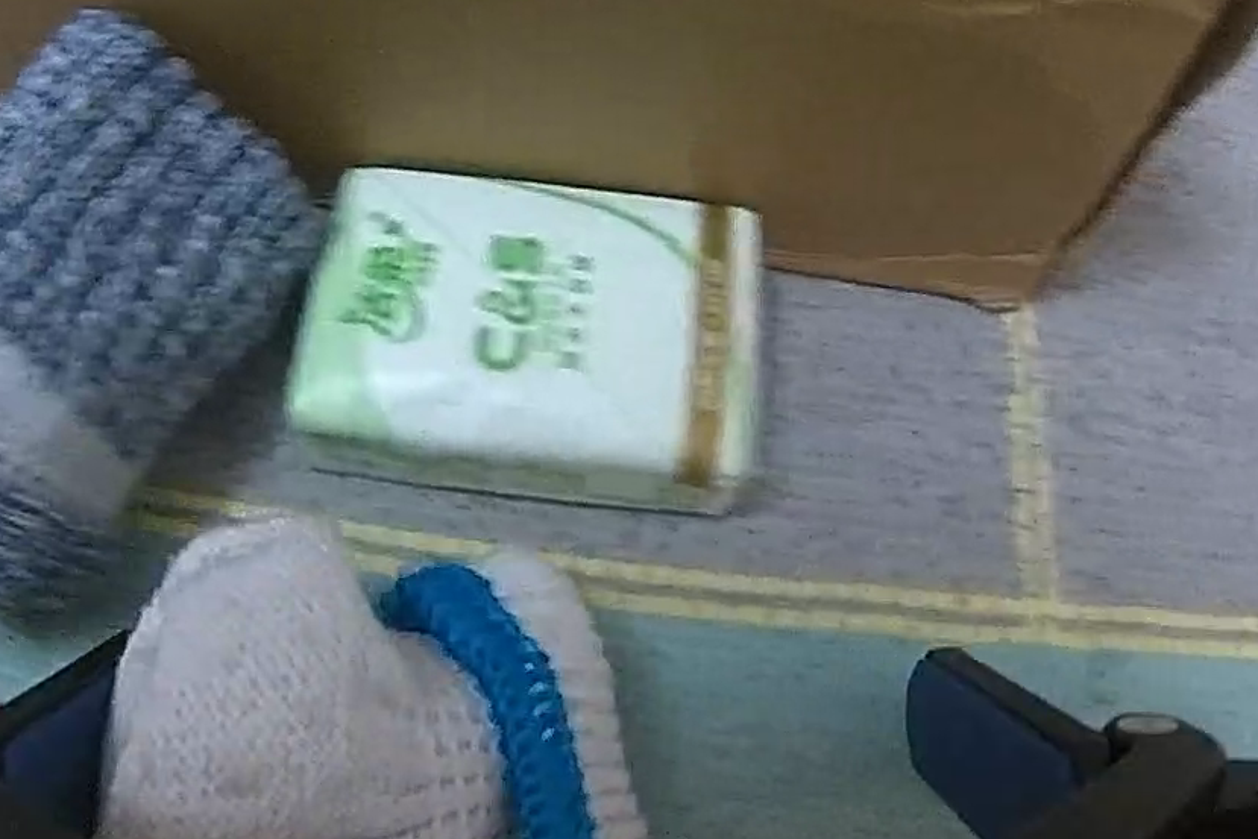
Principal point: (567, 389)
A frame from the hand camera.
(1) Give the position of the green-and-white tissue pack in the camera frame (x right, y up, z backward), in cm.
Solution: -0.7, 0.7, -15.4
